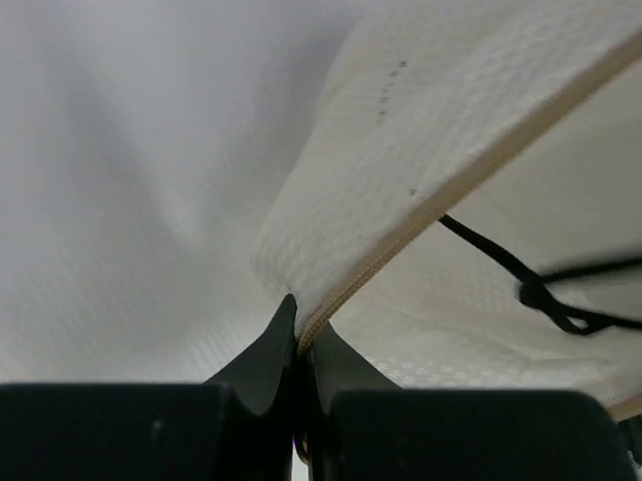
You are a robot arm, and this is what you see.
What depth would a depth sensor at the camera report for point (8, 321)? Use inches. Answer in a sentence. It's about 6.8 inches away.
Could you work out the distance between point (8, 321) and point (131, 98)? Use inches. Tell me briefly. 4.0 inches
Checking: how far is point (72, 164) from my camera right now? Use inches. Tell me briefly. 7.1 inches or so.
